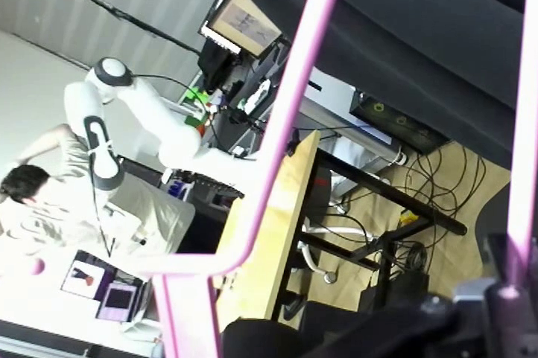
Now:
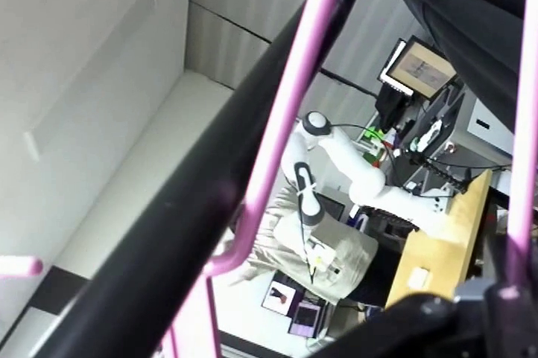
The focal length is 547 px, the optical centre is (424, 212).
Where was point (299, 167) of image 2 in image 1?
[90, 121]
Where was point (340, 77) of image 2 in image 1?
[154, 28]
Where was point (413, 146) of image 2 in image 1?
[240, 107]
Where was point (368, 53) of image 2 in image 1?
[187, 2]
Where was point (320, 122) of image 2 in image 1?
[117, 70]
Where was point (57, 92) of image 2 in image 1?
out of view
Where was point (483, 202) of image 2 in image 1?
[310, 164]
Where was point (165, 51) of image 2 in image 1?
out of view
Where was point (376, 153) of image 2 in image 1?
[201, 117]
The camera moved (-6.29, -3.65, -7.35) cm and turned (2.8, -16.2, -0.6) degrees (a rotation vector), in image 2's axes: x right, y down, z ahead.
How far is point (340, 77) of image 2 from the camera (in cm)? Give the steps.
In image 1: (154, 28)
Lens distortion: small
With the camera's turn undone = (154, 28) rotated by (-2.8, 16.2, 0.6) degrees = (331, 70)
Shift in x = 331 − 340 = -9 px, too small to triangulate
Estimated depth ≈ 481.9 cm
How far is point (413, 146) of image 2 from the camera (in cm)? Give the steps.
In image 1: (240, 107)
Lens distortion: small
With the camera's turn undone = (240, 107) rotated by (-2.8, 16.2, 0.6) degrees = (403, 138)
Shift in x = 403 − 413 = -10 px
Pixels from centre = 403 − 424 = -21 px
Depth = (focal length × move right − pixels from centre × move ahead) / shift = (547 × (-6.29) − (-21) × (-7.35)) / (-10) = (-3440.63 − 154.35) / (-10) = -3594.98 / (-10) = 359.5 cm
